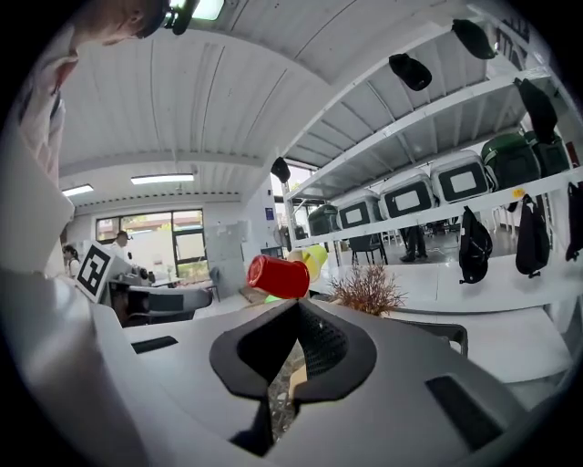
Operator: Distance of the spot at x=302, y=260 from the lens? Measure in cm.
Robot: Looks like 25.1 cm.
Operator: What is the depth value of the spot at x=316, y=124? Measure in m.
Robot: It's about 0.881 m away.
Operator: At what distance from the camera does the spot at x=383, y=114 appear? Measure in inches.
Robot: That's 30.6 in.
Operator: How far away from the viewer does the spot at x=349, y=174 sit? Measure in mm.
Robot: The camera is 965 mm from the spot at x=349, y=174.
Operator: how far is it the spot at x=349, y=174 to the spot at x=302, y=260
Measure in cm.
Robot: Looks like 94.1 cm.
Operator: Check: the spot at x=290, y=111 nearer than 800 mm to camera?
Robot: no
